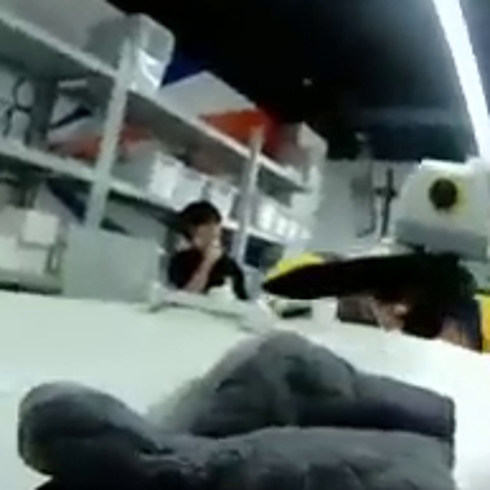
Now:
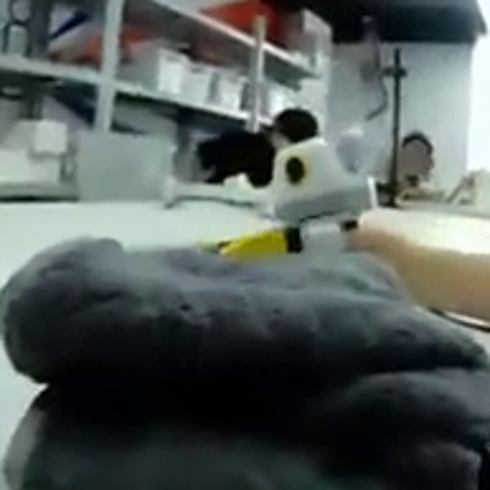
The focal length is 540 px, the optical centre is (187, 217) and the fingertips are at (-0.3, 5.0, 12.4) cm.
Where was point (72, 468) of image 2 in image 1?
out of view
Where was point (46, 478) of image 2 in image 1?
out of view
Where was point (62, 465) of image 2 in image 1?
out of view
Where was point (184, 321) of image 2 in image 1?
[182, 469]
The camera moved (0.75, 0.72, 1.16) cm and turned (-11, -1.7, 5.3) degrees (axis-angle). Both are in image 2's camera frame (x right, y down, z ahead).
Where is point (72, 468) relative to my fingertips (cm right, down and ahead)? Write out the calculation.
In image 1: out of view, so can't triangulate
Depth by eye ≈ 14.1 cm
Right of the camera ≈ -3.3 cm
Down from the camera ≈ 7.2 cm
From the fingertips = (right, down, depth) − fingertips = (-3.3, 7.2, 14.1) − (-0.3, 5.0, 12.4) = (-3.0, 2.2, 1.7) cm
Between the fingers? no
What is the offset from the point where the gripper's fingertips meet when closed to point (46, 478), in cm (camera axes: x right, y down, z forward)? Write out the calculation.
In image 1: out of view, so can't triangulate
Depth by eye ≈ 13.8 cm
Right of the camera ≈ -4.0 cm
Down from the camera ≈ 7.5 cm
From the fingertips = (right, down, depth) − fingertips = (-4.0, 7.5, 13.8) − (-0.3, 5.0, 12.4) = (-3.7, 2.5, 1.4) cm
Between the fingers? no
